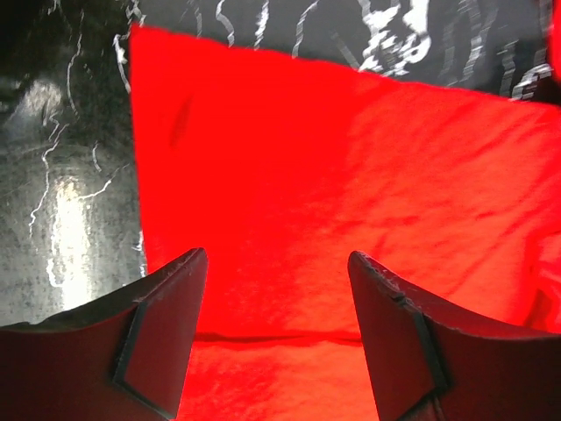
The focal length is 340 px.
What is the current distance between the fingertips and the red cloth seen at (281, 164)? Report lengths in cm. Return JSON. Answer: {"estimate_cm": 10.4}
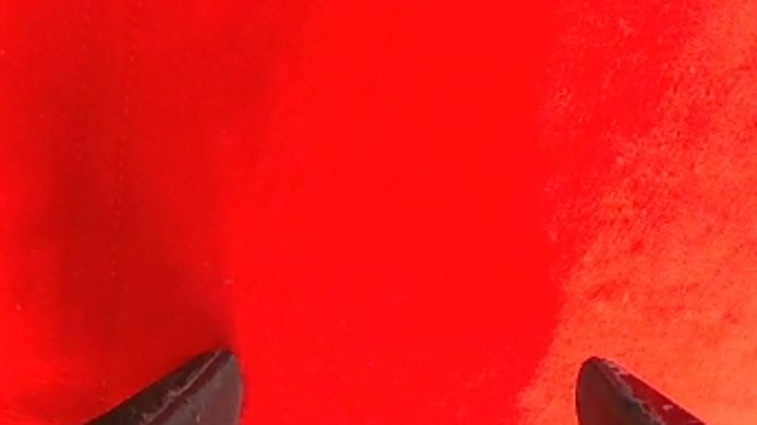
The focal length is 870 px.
What is the current distance between the fingertips and the red cloth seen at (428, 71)? Report lengths in cm. Return JSON. Answer: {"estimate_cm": 5.3}
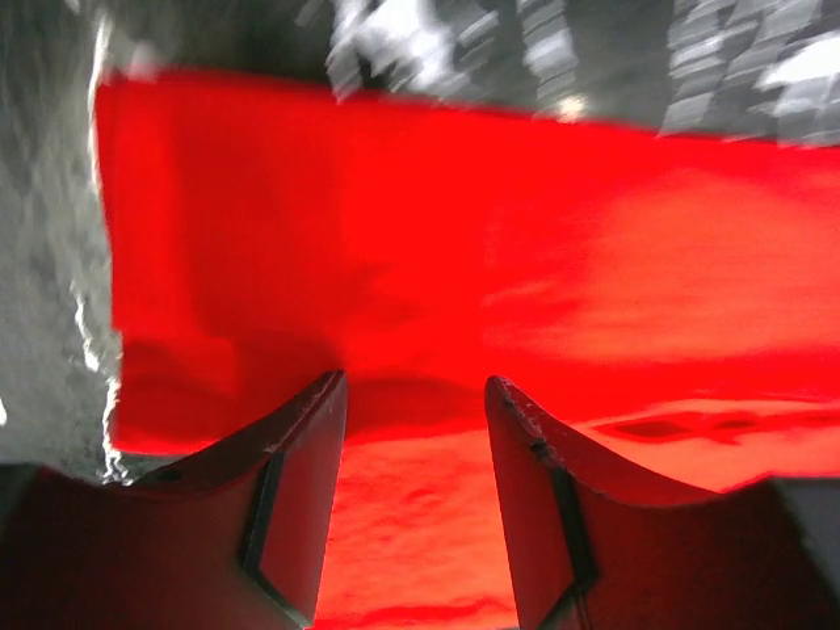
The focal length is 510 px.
What is the current distance between the fingertips and the red cloth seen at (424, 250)? Report lengths in cm. Return JSON. Answer: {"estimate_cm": 4.0}
